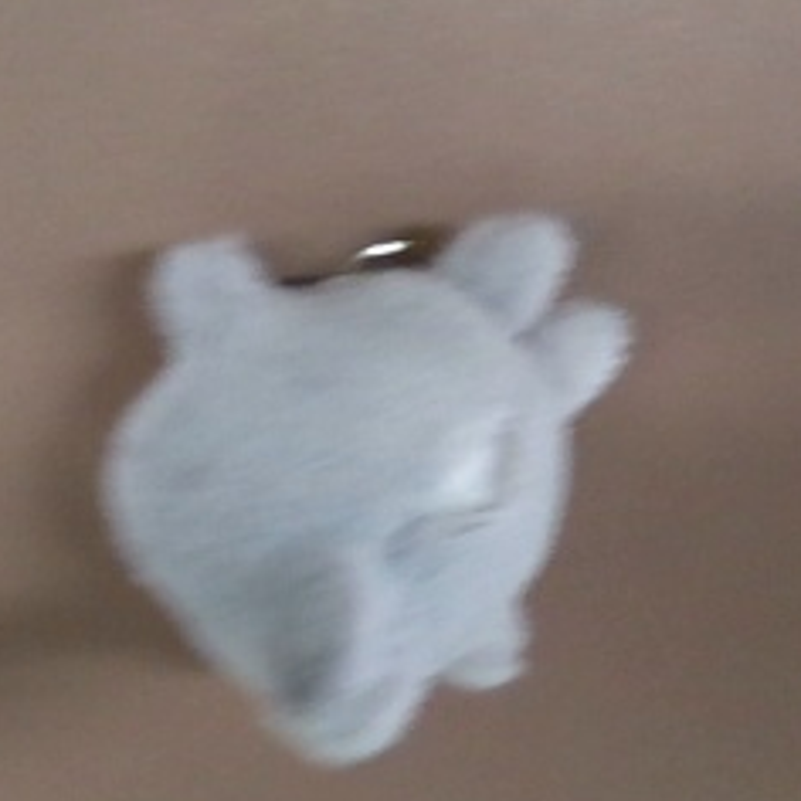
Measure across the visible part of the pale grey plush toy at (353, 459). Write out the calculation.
Actual span: about 9.1 cm
Edges: (285, 739), (399, 271)
Span in the image = sqrt((399 - 285)^2 + (739 - 271)^2) = 482 px
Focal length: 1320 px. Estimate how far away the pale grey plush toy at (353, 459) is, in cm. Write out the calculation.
Depth = focal length * actual span / span in the image = 1320 * 9.1 / 482 = 24.9 cm
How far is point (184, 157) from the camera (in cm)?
27.3
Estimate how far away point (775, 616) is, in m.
0.341
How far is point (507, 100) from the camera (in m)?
0.289
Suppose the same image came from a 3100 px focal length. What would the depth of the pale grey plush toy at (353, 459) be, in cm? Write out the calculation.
Depth = focal length * actual span / span in the image = 3100 * 9.1 / 482 = 58.5 cm
